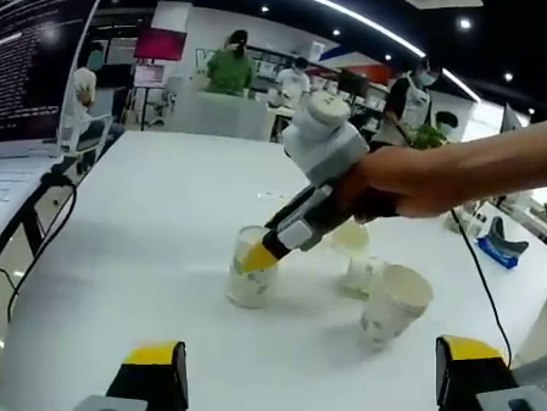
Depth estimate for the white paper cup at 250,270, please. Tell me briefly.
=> Approximately 28.8 cm.
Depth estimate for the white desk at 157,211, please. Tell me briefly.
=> Approximately 46.7 cm.
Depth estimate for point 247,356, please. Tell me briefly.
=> Approximately 24.5 cm.
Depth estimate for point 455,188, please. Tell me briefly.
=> Approximately 17.4 cm.
